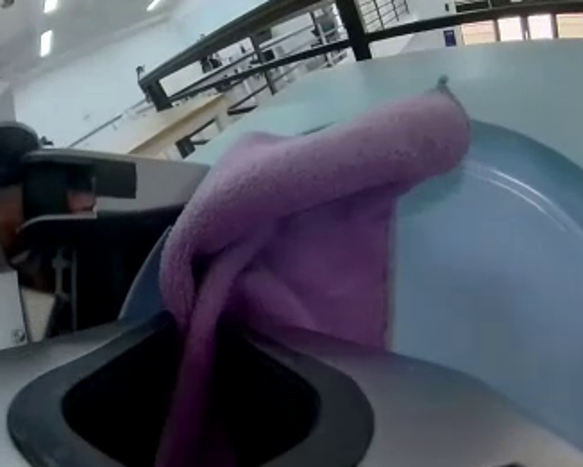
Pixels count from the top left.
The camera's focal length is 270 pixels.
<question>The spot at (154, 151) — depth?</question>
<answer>88.9 cm</answer>
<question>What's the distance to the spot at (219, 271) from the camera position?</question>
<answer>9.8 cm</answer>
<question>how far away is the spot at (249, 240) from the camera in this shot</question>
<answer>10.1 cm</answer>
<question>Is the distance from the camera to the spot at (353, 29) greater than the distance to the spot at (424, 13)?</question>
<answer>No</answer>
